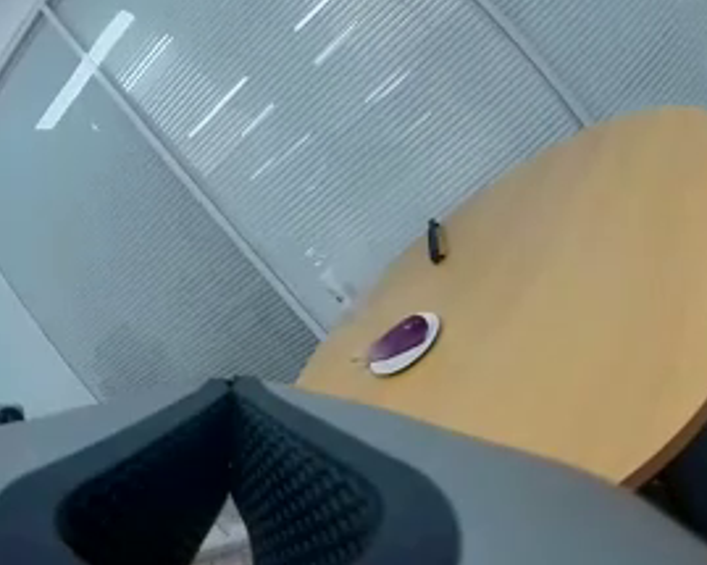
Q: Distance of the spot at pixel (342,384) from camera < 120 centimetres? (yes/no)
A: Yes.
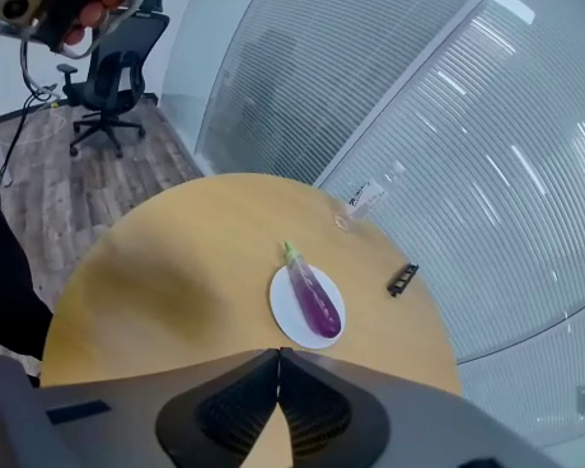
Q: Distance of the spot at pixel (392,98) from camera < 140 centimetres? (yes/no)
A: Yes.
